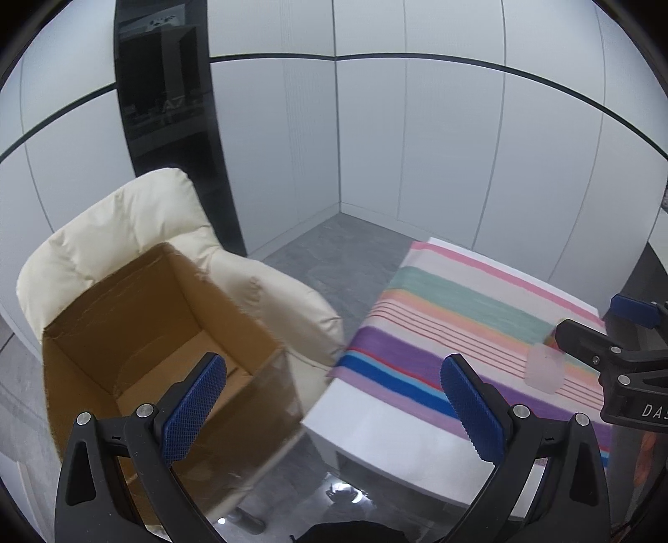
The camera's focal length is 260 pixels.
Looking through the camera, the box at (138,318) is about 35 centimetres away.
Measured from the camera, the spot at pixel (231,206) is 104 centimetres away.
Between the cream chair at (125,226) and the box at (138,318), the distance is 23 centimetres.
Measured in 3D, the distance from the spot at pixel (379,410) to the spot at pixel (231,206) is 103 centimetres.
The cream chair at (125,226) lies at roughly 42 centimetres from the camera.
